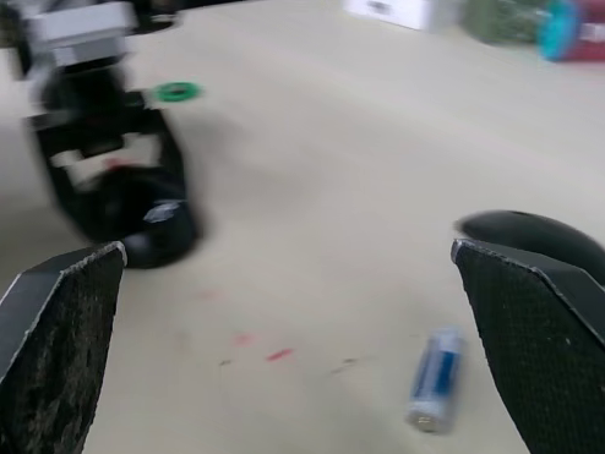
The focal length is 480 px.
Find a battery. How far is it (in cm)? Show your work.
Location: (431, 410)
Opposite edges: (417, 376), (454, 382)
Apparent size = √((454 - 417)² + (382 - 376)²) = 37 px
Physical size ≈ 1.5 cm
Distance = focal length · physical size / apparent size = 480 · 1.5 / 37 = 19.5 cm
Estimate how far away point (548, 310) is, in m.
0.071
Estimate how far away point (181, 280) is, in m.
0.266
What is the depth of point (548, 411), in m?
0.071
